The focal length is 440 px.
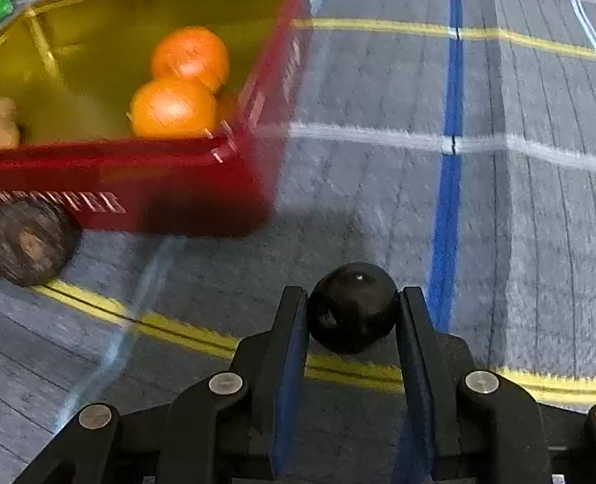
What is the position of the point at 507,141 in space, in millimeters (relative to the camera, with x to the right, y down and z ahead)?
(95, -44, 178)

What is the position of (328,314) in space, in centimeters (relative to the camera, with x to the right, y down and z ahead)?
(0.8, 1.9, 11.2)

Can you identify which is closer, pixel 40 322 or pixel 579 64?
pixel 40 322

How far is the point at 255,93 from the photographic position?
14.5 centimetres

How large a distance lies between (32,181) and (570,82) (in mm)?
278

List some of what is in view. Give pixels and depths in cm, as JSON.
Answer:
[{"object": "dark round fruit", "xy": [353, 306], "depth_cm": 10.9}]

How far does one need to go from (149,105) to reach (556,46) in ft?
0.809

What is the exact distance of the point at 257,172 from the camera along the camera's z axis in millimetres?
155

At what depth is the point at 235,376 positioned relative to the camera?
0.274 feet

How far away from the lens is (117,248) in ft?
0.573

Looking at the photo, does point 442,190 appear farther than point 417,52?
No

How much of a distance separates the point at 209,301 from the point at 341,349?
59 mm

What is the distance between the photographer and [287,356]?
0.091m

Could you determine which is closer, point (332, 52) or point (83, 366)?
point (83, 366)

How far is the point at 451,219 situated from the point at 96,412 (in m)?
0.137

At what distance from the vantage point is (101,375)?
0.142 m

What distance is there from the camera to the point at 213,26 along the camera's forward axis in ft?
0.896

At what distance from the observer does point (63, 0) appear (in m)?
0.261
